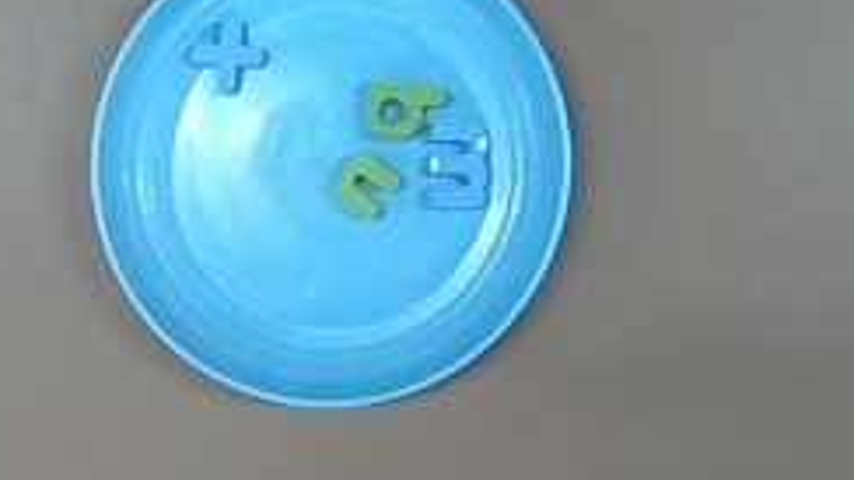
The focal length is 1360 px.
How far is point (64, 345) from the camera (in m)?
0.61
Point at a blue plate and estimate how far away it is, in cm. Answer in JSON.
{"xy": [337, 138], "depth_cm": 58.0}
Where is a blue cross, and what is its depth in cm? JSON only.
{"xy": [236, 57], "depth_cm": 57.4}
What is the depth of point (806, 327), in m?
0.59
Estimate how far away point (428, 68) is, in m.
0.57
